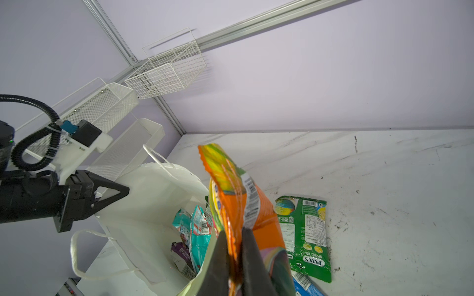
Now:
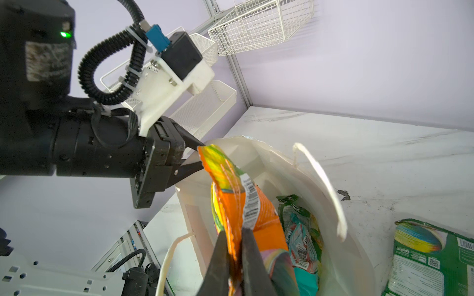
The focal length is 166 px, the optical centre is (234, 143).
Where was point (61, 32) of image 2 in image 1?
moved
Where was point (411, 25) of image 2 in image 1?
[264, 72]
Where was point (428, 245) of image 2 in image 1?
[289, 210]
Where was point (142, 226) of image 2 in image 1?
[75, 282]
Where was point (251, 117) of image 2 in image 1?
[184, 145]
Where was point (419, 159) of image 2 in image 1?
[290, 155]
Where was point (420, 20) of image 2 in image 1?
[267, 70]
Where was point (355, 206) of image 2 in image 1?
hidden
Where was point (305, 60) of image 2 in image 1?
[214, 95]
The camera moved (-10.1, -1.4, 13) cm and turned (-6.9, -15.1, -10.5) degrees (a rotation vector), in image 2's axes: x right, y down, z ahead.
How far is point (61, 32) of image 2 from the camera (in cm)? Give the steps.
Match in image 1: it moved, so can't triangulate
Estimated depth ≈ 8.8 cm
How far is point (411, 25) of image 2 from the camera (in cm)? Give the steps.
Match in image 1: (264, 72)
Lens distortion: small, but non-square pixels can throw off triangulation
Estimated depth ≈ 36.8 cm
